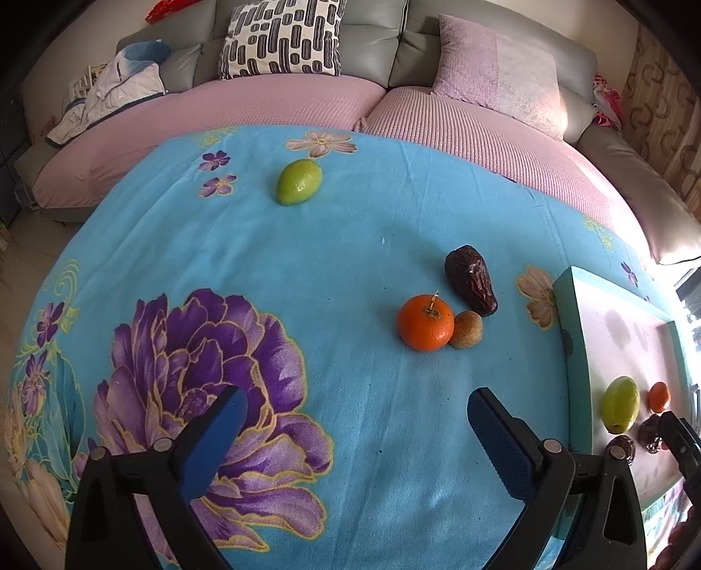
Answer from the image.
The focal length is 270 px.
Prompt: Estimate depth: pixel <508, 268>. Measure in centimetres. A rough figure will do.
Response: 22 centimetres

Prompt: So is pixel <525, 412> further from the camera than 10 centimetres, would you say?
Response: Yes

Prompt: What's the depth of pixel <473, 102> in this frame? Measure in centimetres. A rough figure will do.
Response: 49 centimetres

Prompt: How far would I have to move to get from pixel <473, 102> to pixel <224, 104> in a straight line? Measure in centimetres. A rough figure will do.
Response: 60 centimetres

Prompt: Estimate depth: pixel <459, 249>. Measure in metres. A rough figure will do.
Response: 0.18 metres

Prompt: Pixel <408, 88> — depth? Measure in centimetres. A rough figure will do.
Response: 59 centimetres

